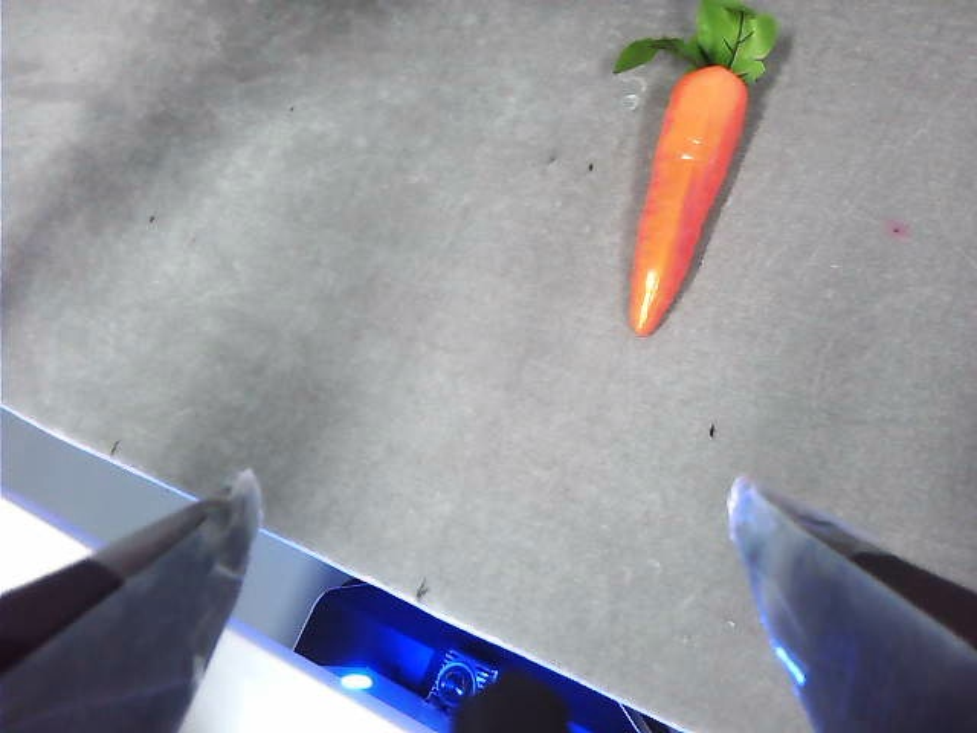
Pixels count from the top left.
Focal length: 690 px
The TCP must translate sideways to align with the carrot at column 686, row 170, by 9.3 cm to the right.
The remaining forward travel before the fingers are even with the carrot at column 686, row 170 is 23.9 cm.
